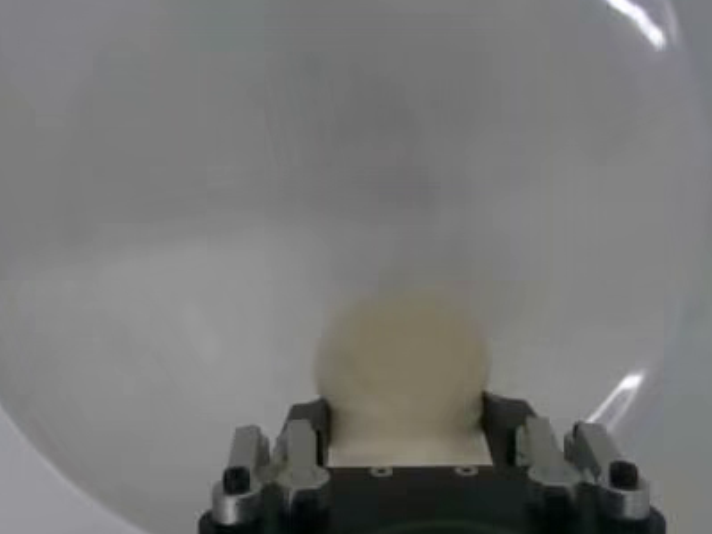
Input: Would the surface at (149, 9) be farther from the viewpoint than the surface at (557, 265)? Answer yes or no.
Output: No
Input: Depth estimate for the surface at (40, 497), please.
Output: About 0.240 metres
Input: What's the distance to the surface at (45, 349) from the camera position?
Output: About 0.229 metres
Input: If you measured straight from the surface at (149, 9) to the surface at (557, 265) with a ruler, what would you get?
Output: About 0.204 metres
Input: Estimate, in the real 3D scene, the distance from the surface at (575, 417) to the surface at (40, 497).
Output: About 0.241 metres
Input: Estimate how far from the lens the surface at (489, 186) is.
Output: About 0.263 metres
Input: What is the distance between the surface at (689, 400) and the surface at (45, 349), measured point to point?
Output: About 0.310 metres
